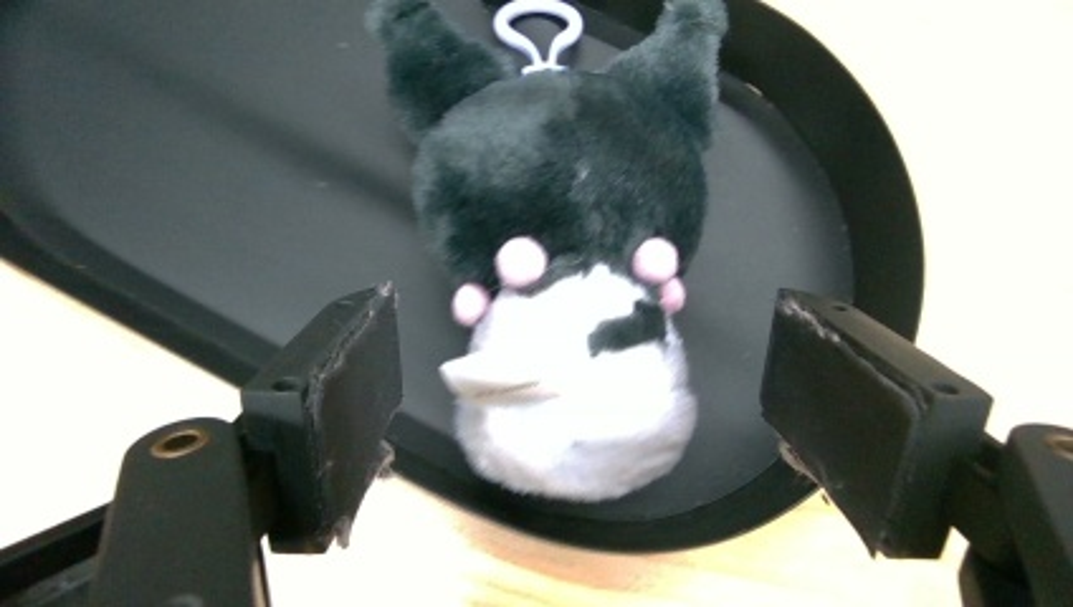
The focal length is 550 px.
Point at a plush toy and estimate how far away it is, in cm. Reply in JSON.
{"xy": [560, 193], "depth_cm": 11.6}
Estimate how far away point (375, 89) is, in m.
0.17
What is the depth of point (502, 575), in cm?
15.0
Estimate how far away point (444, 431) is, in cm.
15.6
